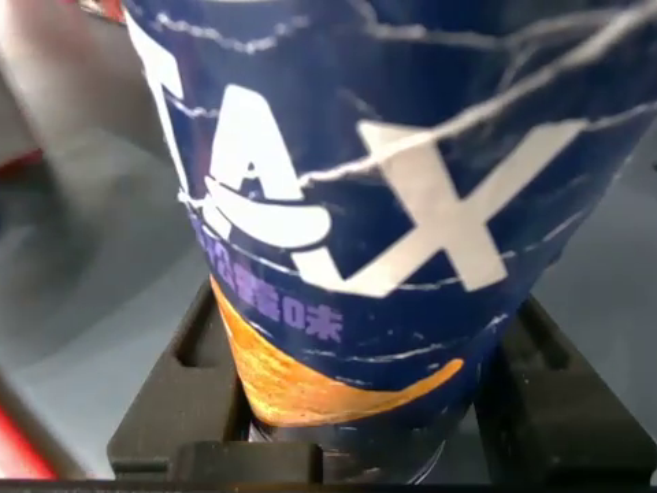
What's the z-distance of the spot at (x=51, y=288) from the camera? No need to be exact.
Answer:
The distance between the lens and the spot at (x=51, y=288) is 23 cm.
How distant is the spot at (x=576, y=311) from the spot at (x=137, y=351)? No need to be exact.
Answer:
Taking depth into account, the spot at (x=137, y=351) and the spot at (x=576, y=311) are 22 cm apart.
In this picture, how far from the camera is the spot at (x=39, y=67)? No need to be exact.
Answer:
Seen from the camera, the spot at (x=39, y=67) lies at a depth of 38 cm.
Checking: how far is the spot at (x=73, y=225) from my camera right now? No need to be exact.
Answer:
The distance from the camera to the spot at (x=73, y=225) is 26 cm.
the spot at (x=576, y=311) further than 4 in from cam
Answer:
yes
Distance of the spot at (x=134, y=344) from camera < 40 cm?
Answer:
yes
